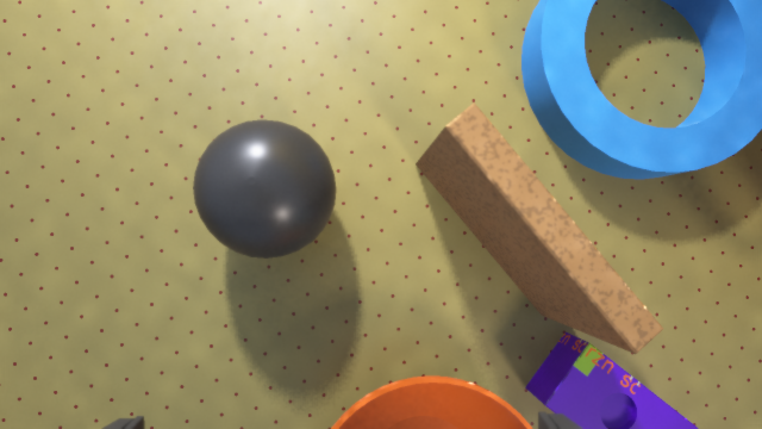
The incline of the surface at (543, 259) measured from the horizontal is 90 degrees.
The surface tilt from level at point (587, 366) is 0 degrees.
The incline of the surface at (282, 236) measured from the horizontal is 51 degrees.
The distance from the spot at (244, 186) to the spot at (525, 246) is 0.102 meters.
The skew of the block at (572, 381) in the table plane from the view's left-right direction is 38 degrees.
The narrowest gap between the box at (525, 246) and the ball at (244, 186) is 0.039 meters.
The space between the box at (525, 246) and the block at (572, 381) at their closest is 0.014 meters.
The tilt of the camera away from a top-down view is 4 degrees.
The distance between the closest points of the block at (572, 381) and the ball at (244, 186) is 0.121 meters.
